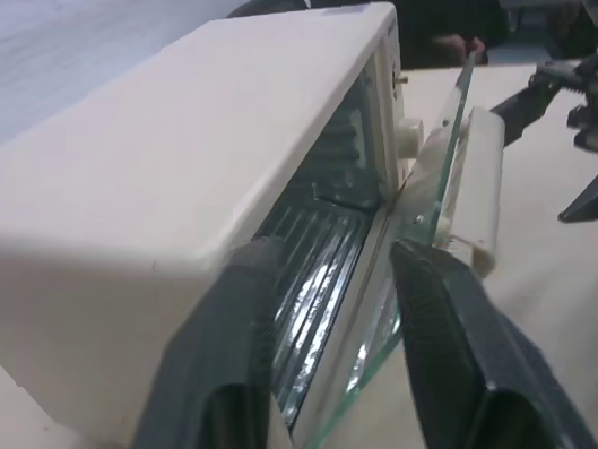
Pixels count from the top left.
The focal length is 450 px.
[request] Tell me the distance from the camera to pixel 271,266.
[reply] 83 millimeters.
[request] Find the distance between pixel 39,45 and the camera.
[reply] 570 millimeters.
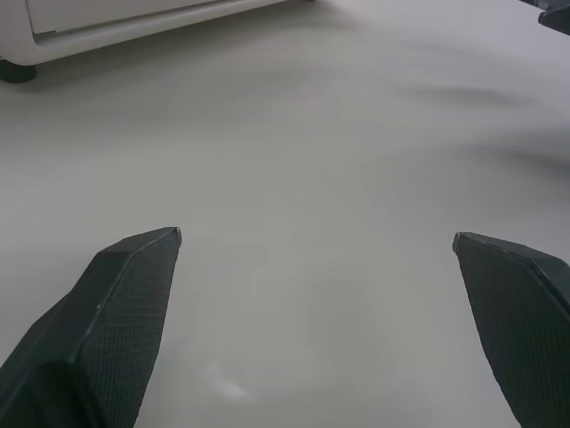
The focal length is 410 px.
[request] Tell me the distance from the camera to pixel 38,324.
[reply] 62 millimeters.
[request] Find the distance between pixel 6,14 and the camera.
[reply] 163 millimeters.
